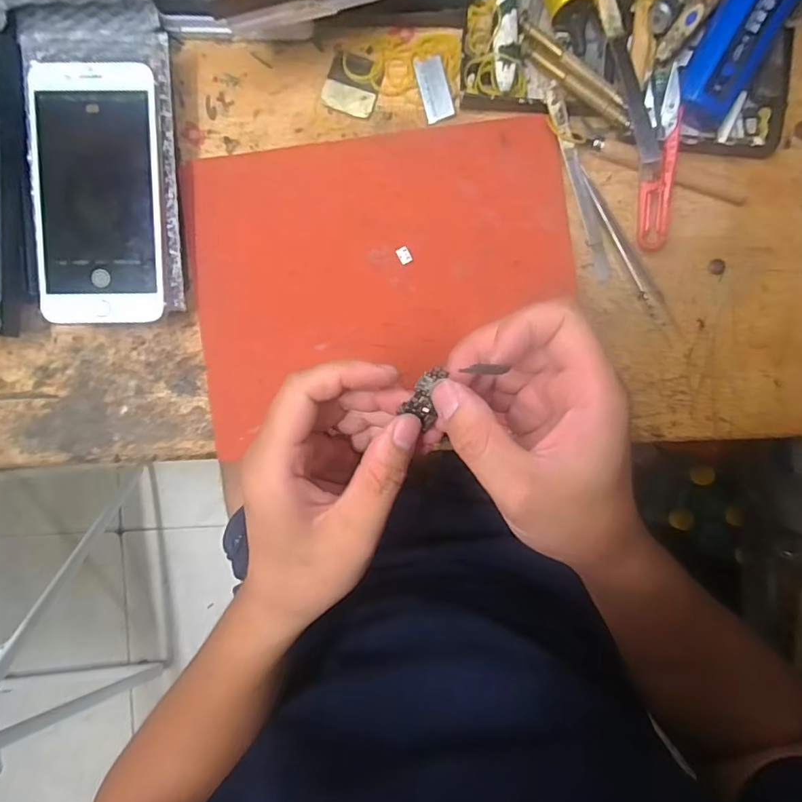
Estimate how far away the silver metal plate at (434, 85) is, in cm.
34.1
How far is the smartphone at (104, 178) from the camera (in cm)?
31.5
